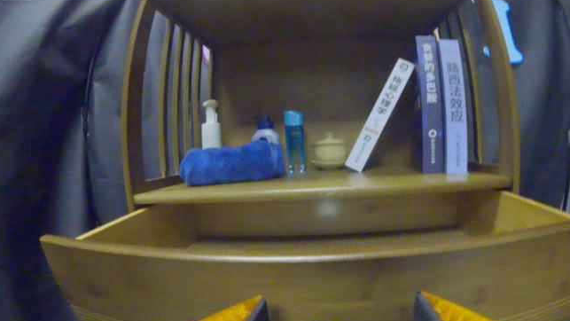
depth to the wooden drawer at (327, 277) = 14.6 cm
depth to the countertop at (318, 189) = 35.0 cm
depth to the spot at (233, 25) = 58.1 cm
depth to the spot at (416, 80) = 47.8 cm
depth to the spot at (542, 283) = 12.3 cm
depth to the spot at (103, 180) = 71.3 cm
